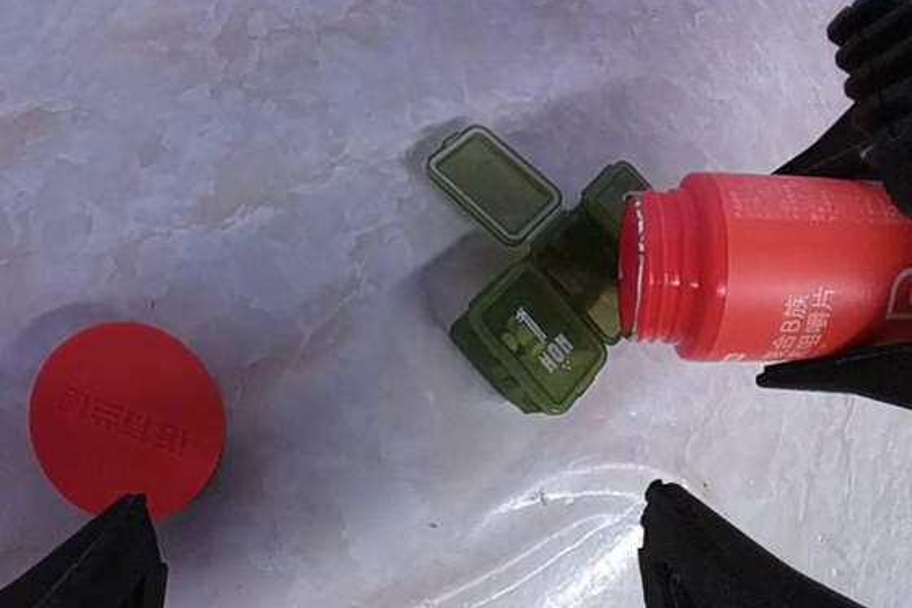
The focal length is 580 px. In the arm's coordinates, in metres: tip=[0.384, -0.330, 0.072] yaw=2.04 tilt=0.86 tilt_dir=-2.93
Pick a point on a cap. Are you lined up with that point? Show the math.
Cap: at (124, 406)
Spot straight below the gripper: (336, 502)
Gap right in the picture ≈ -0.058 m
Gap up in the picture ≈ 0.024 m
Picture right, in the arm's axes = (cos(yaw), sin(yaw)) = (cos(2.04), sin(2.04)) = (-0.452, 0.892)
Picture up, in the arm's axes = (-sin(yaw), cos(yaw)) = (-0.892, -0.452)
Move = gap right × picture right + gap up × picture up = -0.058 × (-0.452, 0.892) + 0.024 × (-0.892, -0.452) = (0.005, -0.063) m
New position = tip + move = (0.384, -0.330) + (0.005, -0.063) = (0.389, -0.393) m
Length of the move = √(0.005² + (-0.063)²) = 0.063 m
Lined up (within 0.02 m)? 0.063 ≥ 0.02, so no
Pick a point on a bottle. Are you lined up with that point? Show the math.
Bottle: at (761, 268)
Spot straight below the gripper: (336, 502)
Gap right in the picture ≈ 0.084 m
Gap up in the picture ≈ 0.048 m
Picture right, in the arm's axes = (cos(yaw), sin(yaw)) = (cos(2.04), sin(2.04)) = (-0.452, 0.892)
Picture up, in the arm's axes = (-sin(yaw), cos(yaw)) = (-0.892, -0.452)
Move = gap right × picture right + gap up × picture up = 0.084 × (-0.452, 0.892) + 0.048 × (-0.892, -0.452) = (-0.081, 0.053) m
New position = tip + move = (0.384, -0.330) + (-0.081, 0.053) = (0.303, -0.277) m
Length of the move = √((-0.081)² + 0.053²) = 0.097 m
Lined up (within 0.02 m)? 0.097 ≥ 0.02, so no
